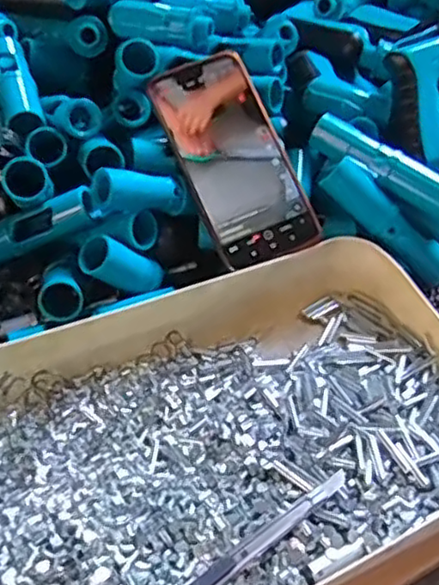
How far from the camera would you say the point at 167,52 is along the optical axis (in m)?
0.562

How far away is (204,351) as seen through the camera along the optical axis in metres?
0.500

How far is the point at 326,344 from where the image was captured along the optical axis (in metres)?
0.499

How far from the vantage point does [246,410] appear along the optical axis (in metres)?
0.446

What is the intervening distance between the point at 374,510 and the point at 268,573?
0.067 m

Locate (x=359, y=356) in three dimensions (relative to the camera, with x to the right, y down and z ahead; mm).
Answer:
(100, 46, 480)

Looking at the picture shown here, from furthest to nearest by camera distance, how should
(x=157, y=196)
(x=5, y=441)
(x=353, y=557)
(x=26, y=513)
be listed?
1. (x=157, y=196)
2. (x=5, y=441)
3. (x=26, y=513)
4. (x=353, y=557)

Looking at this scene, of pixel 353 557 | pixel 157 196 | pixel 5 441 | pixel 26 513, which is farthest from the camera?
pixel 157 196

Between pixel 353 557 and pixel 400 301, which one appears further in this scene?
pixel 400 301

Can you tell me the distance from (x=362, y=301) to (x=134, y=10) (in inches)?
12.24

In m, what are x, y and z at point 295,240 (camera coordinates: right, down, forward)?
(0.056, -0.039, 0.498)

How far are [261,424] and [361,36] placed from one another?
0.389 m

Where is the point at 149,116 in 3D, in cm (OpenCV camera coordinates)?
(-5.5, -13.8, 53.7)

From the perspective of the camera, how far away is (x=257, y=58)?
1.908ft

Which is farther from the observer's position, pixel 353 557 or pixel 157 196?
pixel 157 196

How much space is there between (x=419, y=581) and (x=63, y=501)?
0.209 meters

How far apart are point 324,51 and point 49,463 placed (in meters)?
0.442

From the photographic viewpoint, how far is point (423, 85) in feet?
1.741

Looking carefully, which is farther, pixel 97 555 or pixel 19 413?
pixel 19 413

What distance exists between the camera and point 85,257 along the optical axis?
0.494 meters

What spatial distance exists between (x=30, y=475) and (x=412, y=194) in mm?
331

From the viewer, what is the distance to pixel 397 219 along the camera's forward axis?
50.5cm

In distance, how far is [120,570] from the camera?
0.355 meters
